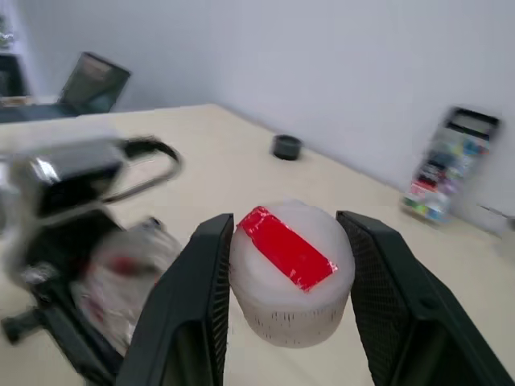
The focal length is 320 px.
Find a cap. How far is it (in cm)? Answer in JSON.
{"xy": [290, 269], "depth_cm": 8.2}
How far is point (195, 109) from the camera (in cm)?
87.9
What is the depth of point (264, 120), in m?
0.850
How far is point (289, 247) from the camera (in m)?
0.085
